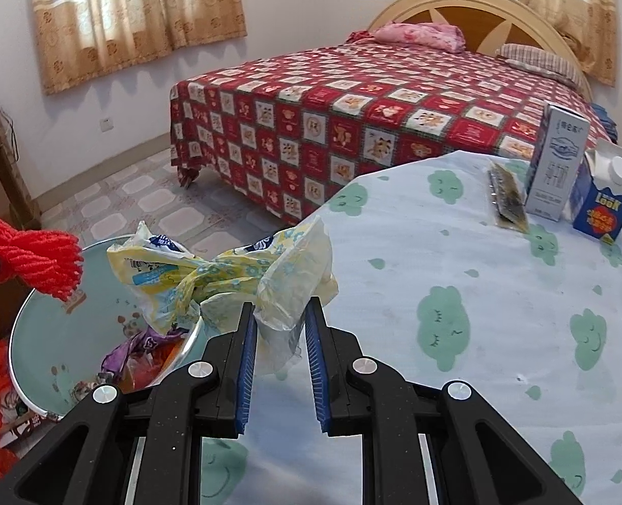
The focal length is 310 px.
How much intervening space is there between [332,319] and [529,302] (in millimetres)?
174

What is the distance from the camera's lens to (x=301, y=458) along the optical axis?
14.2 cm

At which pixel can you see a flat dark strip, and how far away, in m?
(508,198), 0.300 m

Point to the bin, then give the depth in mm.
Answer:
(27, 330), 222 mm

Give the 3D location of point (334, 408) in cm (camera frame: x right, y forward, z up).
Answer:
(0.6, 6.8, -3.7)

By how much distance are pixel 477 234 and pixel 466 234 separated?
0.042 feet

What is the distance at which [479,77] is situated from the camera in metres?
1.00

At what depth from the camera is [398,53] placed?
144.5 centimetres

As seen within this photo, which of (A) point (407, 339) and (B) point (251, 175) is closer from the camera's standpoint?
(A) point (407, 339)

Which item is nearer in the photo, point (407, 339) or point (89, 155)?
point (407, 339)

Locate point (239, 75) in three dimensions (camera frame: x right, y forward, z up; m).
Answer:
(-0.258, 1.037, 0.674)

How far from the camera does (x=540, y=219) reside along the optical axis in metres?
0.30

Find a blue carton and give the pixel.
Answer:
(604, 203)

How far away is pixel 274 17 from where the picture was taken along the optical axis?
82.91 inches

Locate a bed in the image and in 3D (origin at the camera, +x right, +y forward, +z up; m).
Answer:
(383, 111), at (0.161, 0.612, 0.296)

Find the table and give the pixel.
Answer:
[502, 338]

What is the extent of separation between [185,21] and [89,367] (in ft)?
7.20

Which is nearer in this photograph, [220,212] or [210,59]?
[220,212]

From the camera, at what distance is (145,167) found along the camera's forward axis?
184.2 cm

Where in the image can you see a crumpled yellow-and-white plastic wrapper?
[230,274]

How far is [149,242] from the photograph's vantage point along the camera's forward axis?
0.16m

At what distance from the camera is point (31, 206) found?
128.2 cm

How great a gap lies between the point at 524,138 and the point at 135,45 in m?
2.10
